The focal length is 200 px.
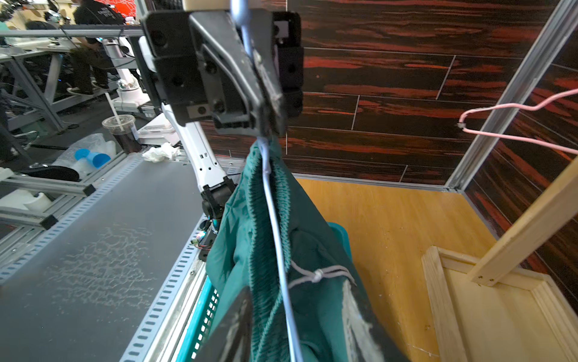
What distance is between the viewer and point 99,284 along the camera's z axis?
44.7 centimetres

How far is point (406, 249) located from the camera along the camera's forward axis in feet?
1.76

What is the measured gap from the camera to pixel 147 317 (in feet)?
1.33

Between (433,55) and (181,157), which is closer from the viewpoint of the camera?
(433,55)

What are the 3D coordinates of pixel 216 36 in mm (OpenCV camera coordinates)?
(-43, -74, 112)

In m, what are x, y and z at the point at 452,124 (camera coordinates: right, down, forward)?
(0.511, -0.163, 0.649)

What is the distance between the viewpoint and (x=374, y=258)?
0.52 metres

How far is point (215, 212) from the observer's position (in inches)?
18.14

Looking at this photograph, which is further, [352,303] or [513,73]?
[513,73]

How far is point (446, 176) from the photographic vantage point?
2.507 ft

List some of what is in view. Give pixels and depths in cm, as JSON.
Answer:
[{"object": "crumpled tissue", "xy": [160, 152], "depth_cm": 78.4}, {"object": "plastic cup", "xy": [120, 128], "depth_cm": 77.2}]

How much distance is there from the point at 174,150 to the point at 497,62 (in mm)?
1079

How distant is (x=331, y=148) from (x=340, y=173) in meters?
0.12

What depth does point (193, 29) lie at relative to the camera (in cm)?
11.9

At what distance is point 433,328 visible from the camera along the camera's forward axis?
1.331ft

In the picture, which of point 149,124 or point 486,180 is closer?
point 486,180

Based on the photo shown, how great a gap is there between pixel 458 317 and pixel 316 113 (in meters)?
0.60

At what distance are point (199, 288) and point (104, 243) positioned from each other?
298mm
